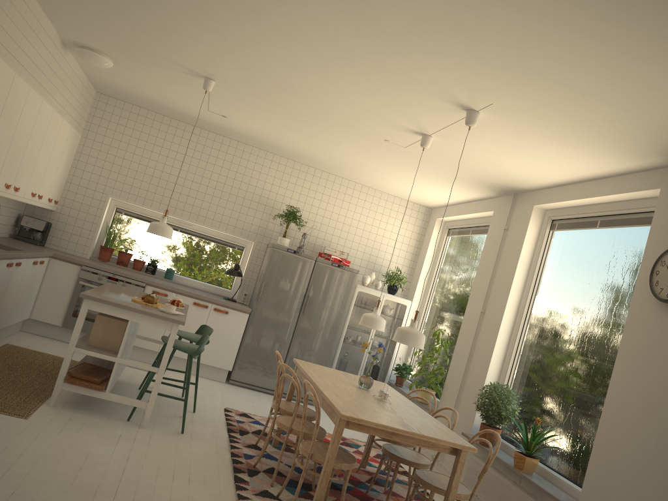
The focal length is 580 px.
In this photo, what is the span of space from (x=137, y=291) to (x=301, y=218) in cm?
220

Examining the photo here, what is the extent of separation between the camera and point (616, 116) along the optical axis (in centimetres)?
343

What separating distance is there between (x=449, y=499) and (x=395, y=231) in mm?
4654

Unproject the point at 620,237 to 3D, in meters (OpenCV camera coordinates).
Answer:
(2.22, -0.07, 4.47)

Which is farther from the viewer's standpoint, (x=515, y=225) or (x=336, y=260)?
(x=336, y=260)

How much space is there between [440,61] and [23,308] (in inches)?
195

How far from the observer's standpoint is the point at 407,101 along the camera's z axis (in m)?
4.22

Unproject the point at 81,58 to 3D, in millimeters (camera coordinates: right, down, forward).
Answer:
(-2350, -1751, 5392)

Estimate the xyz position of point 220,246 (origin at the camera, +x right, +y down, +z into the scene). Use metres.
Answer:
(-1.47, 0.00, 7.53)

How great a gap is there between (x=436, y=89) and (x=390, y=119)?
93 centimetres

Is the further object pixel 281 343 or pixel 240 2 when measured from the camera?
pixel 281 343

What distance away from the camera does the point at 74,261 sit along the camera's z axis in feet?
21.1

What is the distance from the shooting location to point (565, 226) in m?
5.22

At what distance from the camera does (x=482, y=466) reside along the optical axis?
4806 millimetres

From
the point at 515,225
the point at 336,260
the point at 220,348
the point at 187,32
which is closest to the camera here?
the point at 187,32

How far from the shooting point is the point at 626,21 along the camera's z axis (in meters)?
2.50

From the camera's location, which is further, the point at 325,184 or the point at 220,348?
the point at 325,184

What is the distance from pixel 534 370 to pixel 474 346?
83 cm

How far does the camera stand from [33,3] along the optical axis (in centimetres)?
444

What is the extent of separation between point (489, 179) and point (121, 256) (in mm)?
4424

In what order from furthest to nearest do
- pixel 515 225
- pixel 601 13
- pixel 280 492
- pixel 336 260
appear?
1. pixel 336 260
2. pixel 515 225
3. pixel 280 492
4. pixel 601 13

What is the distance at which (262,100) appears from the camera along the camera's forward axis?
5.31 m

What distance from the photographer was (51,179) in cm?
632
